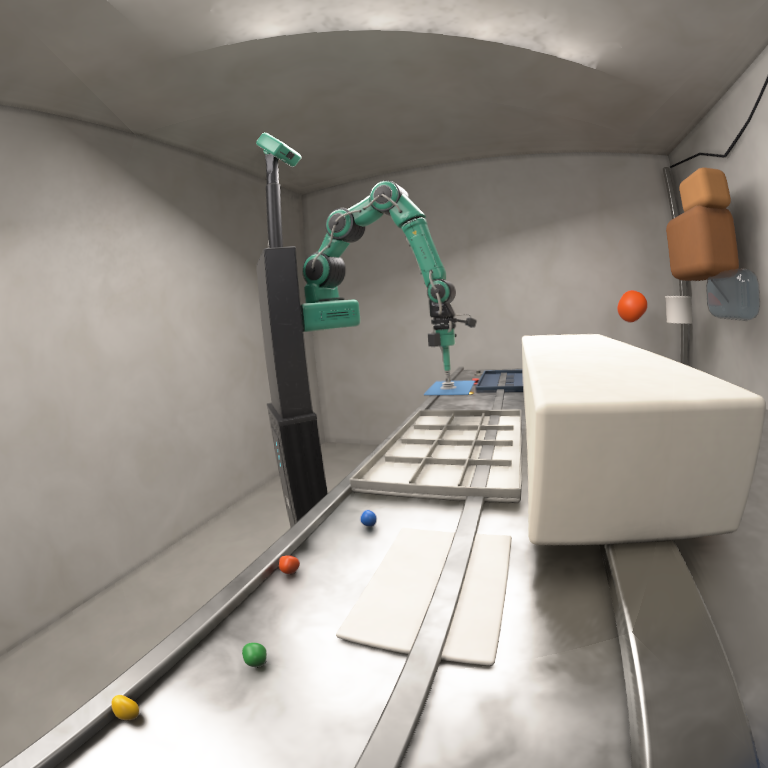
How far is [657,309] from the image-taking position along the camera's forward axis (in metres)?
2.309

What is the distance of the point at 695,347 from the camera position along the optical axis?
2.143m

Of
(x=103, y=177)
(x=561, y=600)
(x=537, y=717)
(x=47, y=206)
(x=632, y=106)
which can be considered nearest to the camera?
(x=537, y=717)

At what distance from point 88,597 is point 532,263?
3.623 meters

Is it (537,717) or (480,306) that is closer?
(537,717)

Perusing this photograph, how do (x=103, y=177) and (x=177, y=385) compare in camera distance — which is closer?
(x=103, y=177)

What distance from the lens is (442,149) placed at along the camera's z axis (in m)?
2.393

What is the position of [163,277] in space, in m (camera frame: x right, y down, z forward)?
(-1.288, -0.622, 1.819)

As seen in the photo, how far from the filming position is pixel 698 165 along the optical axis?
1560 mm

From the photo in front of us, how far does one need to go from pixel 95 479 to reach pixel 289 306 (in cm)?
142.8

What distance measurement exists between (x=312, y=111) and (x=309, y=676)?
238.8 centimetres

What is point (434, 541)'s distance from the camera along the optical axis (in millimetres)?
463

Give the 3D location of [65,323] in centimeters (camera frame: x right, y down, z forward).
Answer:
(-149.8, -28.4, 125.4)

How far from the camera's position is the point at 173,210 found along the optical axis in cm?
182.7

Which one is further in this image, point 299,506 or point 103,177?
point 103,177

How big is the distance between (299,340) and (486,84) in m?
1.788

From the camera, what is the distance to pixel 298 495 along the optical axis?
102.3cm

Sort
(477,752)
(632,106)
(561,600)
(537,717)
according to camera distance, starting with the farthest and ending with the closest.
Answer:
(632,106), (561,600), (537,717), (477,752)

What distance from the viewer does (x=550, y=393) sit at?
0.392 m

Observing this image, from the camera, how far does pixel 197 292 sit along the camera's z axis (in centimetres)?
208.3

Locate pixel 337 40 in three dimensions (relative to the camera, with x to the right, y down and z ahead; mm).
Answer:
(-203, -1502, 1099)

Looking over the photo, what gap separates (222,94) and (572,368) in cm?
202.6

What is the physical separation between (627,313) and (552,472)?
2.256 meters
